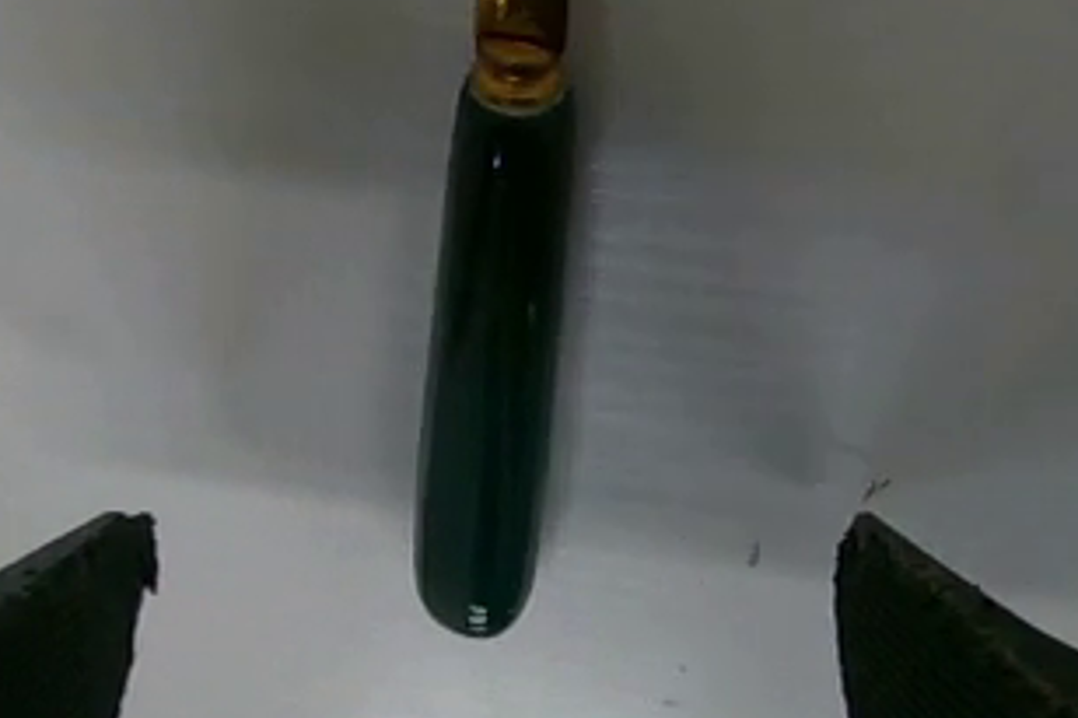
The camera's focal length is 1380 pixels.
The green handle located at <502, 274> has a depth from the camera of 5.1in.
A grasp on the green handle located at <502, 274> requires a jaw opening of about 0.5in.
